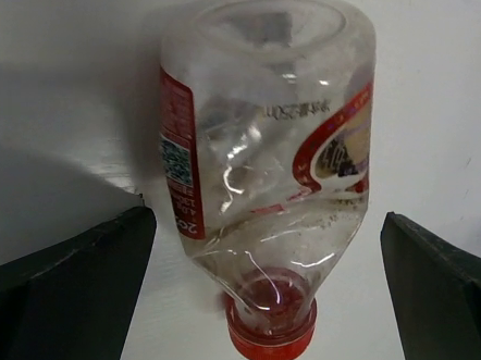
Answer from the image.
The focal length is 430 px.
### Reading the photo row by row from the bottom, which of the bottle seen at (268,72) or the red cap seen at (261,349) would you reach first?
the red cap

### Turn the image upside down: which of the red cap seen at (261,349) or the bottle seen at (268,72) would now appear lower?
the bottle

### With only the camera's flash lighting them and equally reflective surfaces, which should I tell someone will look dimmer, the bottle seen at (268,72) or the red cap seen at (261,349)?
the red cap

